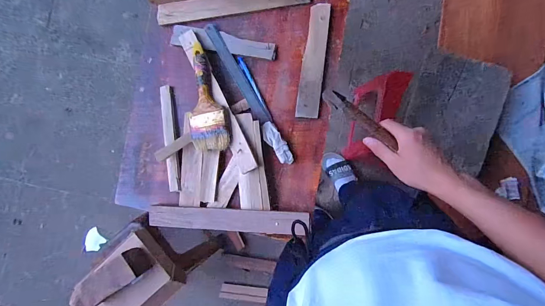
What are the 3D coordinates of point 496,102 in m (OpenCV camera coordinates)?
(0.619, -0.141, 0.830)

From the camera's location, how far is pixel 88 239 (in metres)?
1.596

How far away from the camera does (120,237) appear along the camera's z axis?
3.684 ft

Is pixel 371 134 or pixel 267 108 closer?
pixel 371 134

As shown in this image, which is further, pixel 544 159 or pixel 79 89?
pixel 79 89

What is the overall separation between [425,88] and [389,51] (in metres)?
0.667

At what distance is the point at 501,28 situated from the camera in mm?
1028

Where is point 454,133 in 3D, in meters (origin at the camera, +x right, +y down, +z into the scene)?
(0.517, -0.056, 0.853)

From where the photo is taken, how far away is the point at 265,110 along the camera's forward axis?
573 millimetres

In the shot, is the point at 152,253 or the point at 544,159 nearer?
the point at 544,159

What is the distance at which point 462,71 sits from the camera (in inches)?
33.20

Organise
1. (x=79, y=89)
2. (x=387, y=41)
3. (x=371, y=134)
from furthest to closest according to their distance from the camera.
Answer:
(x=79, y=89) → (x=387, y=41) → (x=371, y=134)

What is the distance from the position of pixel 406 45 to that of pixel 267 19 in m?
1.141

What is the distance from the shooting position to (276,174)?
1.860ft

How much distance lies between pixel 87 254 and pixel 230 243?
861 mm

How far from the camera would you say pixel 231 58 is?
583 mm

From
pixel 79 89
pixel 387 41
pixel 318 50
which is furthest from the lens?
pixel 79 89

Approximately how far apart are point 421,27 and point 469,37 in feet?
1.070

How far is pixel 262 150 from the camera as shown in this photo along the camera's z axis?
0.558m

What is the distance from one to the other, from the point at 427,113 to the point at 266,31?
0.559 m

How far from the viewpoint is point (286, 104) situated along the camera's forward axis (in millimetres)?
575

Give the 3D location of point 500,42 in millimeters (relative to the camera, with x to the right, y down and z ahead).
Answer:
(789, -383, 1040)

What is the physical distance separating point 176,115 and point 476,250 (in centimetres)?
53.1
